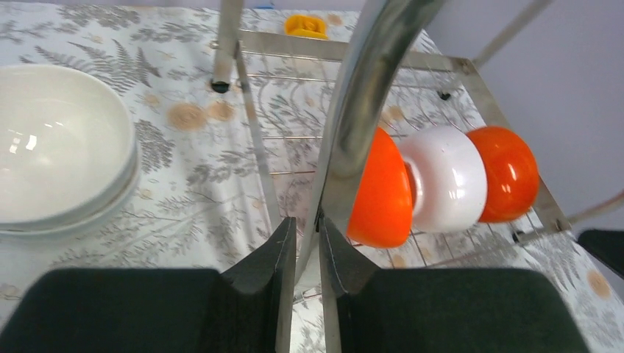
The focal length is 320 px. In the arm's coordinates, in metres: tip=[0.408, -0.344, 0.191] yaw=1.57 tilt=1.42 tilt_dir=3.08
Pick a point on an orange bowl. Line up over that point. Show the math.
Orange bowl: at (380, 222)
Going straight down, the gripper lands at: (242, 290)
Offset right in the picture: about 0.085 m
Offset up in the picture: about 0.038 m
Picture right, in the arm's axes = (cos(yaw), sin(yaw)) = (cos(1.57), sin(1.57)) = (0.001, 1.000)
Picture up, in the arm's axes = (-sin(yaw), cos(yaw)) = (-1.000, 0.001)
Move = offset right * picture right + offset up * picture up = 0.085 * (0.001, 1.000) + 0.038 * (-1.000, 0.001) = (-0.038, 0.085) m
New position = tip + move = (0.408, -0.344) + (-0.038, 0.085) = (0.370, -0.259) m
Distance to move = sqrt((-0.038)^2 + 0.085^2) = 0.093 m
Lined up before moving (within 0.02 m)? 0.093 >= 0.02, so no
